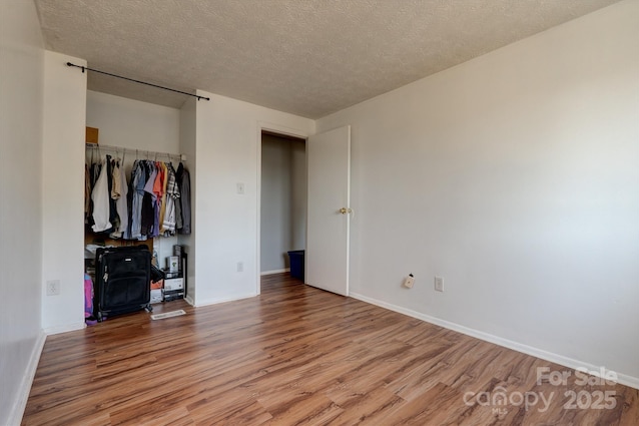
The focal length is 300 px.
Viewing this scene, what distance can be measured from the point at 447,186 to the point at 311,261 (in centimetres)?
205

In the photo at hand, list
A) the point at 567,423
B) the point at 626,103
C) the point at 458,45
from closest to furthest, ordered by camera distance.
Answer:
the point at 567,423, the point at 626,103, the point at 458,45

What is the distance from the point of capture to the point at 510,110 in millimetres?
2247

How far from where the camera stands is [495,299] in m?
2.33

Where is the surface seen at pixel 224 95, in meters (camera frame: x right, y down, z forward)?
(-1.05, -1.30, 3.30)

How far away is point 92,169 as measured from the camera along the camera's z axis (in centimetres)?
284

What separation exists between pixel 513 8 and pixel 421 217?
1.65 metres

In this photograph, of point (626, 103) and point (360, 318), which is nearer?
point (626, 103)

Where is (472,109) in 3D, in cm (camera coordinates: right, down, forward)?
(126, -85, 247)

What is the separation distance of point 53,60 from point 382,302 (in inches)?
144

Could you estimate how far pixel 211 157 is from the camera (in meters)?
3.25

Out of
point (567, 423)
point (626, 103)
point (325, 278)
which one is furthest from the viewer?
point (325, 278)

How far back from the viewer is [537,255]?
2116 mm

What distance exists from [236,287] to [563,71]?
3458 millimetres

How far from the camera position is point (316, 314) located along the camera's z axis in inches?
115

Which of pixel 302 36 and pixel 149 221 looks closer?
pixel 302 36

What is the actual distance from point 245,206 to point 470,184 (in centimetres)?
235

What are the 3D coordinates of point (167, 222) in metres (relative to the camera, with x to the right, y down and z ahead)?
(-1.60, 0.10, 3.15)

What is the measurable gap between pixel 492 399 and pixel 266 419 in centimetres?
121

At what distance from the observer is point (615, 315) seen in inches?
71.1

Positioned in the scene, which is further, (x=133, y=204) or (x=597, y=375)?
(x=133, y=204)

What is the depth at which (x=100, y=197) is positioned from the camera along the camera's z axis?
9.00ft

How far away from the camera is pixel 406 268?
296 cm
